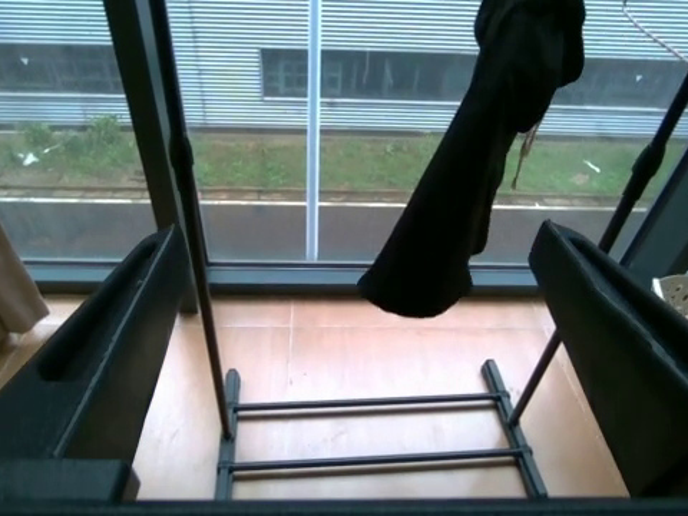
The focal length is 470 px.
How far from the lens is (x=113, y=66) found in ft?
4.08

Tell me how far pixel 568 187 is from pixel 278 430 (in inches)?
45.37

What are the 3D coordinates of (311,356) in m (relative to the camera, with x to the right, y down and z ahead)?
(-0.103, 0.306, 1.454)

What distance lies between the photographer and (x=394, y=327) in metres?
1.56

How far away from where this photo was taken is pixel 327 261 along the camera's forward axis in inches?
66.16

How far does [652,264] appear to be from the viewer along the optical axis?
1592 mm

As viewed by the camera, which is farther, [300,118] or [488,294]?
[488,294]

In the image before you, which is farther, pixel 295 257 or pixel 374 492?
pixel 295 257

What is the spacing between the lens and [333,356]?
1459mm

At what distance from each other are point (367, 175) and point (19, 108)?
1.04 meters

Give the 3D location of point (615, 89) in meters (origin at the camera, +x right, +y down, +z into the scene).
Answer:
(0.737, -0.459, 1.282)

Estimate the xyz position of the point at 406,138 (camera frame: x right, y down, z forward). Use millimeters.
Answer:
(181, -353, 1380)

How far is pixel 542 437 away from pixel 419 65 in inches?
41.75

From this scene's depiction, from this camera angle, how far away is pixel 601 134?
4.498 feet

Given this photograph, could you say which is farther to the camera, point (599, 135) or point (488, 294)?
point (488, 294)

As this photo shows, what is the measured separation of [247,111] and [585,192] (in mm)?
1088

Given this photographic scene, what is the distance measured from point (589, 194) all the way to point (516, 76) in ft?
3.36

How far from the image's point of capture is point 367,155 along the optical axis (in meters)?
1.41

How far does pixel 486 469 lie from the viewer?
1.20m

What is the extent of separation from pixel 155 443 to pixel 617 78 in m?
1.56

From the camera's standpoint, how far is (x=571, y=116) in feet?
4.36
